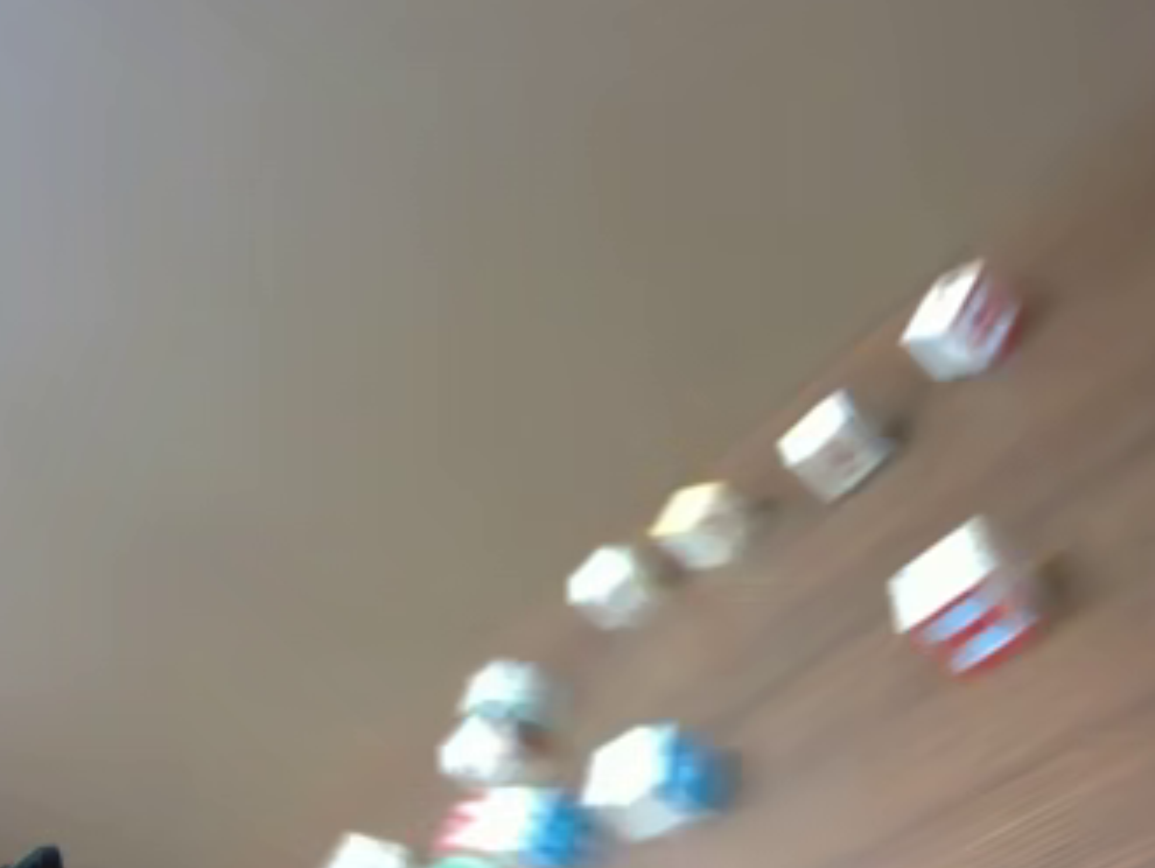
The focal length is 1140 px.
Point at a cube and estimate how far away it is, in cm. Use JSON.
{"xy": [656, 785], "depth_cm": 43.1}
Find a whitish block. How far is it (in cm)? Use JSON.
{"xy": [705, 526], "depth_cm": 55.8}
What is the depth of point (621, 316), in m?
0.623
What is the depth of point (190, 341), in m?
0.659
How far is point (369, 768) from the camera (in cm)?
79.8
